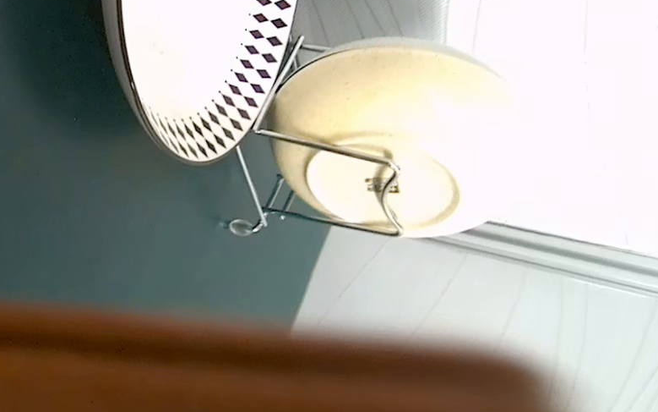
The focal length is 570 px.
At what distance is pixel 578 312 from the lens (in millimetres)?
753

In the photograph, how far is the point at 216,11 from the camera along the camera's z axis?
0.387 meters

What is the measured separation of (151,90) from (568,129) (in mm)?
404

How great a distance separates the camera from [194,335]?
5.7cm

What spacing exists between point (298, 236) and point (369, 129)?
11.85 inches

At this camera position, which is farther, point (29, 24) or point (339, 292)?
point (339, 292)

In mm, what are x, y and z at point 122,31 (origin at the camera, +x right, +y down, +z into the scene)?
(-95, -76, 254)

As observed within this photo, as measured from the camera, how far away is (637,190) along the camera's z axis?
2.116 feet

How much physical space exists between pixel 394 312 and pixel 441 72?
0.457 metres

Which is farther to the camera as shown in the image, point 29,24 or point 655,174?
point 655,174

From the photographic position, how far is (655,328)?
73.5 cm

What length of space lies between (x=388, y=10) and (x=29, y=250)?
1.206 ft

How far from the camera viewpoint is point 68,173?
0.282 metres

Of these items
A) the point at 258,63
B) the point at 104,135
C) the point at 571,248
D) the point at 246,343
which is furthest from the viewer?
the point at 571,248

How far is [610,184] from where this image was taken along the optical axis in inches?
25.59

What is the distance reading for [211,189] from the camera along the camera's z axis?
0.441m

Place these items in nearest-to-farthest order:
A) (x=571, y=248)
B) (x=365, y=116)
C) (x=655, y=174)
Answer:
(x=365, y=116) → (x=655, y=174) → (x=571, y=248)

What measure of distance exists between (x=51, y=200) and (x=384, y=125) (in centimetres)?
20.7

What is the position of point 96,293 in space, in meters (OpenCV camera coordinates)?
(-0.140, 0.050, 0.323)

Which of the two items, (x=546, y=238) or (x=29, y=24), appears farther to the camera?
(x=546, y=238)

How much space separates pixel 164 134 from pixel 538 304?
0.571 meters

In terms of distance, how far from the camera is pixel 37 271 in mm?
271

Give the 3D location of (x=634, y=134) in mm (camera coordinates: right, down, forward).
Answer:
(234, -50, 578)
